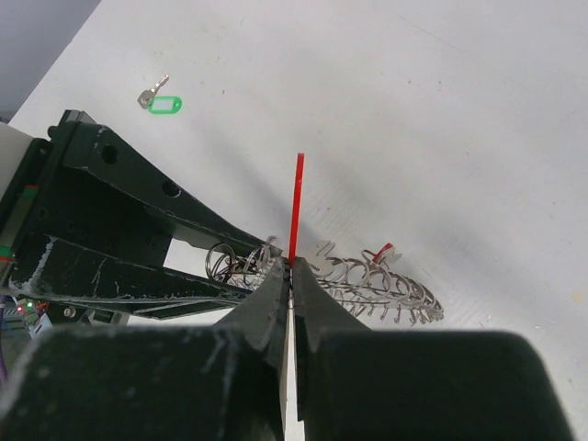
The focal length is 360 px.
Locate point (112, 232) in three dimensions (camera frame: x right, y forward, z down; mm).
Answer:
(-89, 173, 5)

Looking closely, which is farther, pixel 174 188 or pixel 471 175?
pixel 471 175

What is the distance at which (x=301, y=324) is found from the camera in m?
0.081

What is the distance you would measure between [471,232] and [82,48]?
1.896 ft

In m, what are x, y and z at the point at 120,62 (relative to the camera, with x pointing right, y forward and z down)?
(-0.241, 0.488, -0.222)

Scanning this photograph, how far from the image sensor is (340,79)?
1.214ft

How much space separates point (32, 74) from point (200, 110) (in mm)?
370

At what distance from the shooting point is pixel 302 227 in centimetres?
35.5

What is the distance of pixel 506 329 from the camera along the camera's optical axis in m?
0.281

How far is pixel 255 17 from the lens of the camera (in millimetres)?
422

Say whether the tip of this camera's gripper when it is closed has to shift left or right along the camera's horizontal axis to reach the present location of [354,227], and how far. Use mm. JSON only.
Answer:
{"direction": "right", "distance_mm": 57}

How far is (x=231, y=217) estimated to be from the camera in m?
0.384

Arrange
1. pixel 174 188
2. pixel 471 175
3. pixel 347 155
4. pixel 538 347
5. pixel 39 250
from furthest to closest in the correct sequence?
1. pixel 347 155
2. pixel 471 175
3. pixel 538 347
4. pixel 174 188
5. pixel 39 250

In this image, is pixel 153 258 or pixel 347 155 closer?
pixel 153 258

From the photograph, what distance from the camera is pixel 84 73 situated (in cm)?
50.9

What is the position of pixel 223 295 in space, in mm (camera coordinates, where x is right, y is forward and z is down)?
(-36, 181, 37)

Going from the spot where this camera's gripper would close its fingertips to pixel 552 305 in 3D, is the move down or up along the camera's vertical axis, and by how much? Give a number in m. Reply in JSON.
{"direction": "down", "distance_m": 0.046}

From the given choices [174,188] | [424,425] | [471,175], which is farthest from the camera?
[471,175]

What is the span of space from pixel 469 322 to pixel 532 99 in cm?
19.8

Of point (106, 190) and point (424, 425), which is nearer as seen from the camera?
point (424, 425)

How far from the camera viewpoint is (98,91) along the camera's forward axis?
493mm

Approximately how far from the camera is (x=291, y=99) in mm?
385

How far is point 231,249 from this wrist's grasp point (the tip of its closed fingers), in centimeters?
5.7

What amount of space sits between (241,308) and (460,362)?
6.7 cm

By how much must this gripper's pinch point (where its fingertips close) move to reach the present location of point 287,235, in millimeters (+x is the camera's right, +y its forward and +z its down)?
(-7, 209, -5)

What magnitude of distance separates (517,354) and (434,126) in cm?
33.1

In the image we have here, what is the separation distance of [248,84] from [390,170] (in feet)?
0.640
